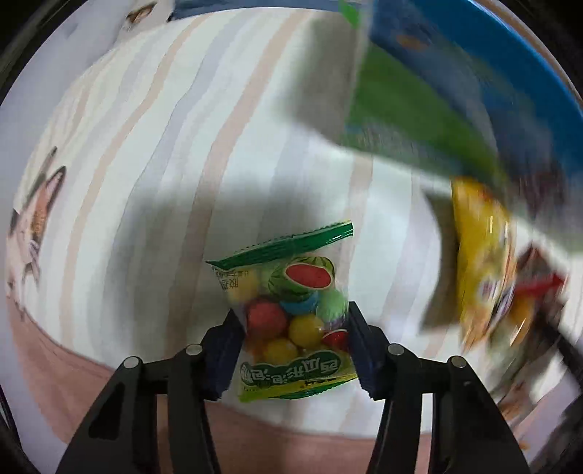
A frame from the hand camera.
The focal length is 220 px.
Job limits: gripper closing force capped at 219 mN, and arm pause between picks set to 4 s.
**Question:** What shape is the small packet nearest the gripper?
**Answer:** It is roughly rectangular, with flat crimped edges at the top and bottom.

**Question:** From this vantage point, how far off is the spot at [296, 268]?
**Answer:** approximately 9.2 cm

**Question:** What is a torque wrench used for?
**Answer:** It is used to tighten a bolt or nut to a set torque.

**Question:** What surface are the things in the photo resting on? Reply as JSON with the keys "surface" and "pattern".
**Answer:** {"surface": "cloth", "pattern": "stripes"}

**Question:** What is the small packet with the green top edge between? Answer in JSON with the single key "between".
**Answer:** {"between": "the two black gripper fingers"}

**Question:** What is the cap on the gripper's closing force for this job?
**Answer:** The closing force is capped at 219 mN.

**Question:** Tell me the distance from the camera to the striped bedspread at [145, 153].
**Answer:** approximately 11.6 cm

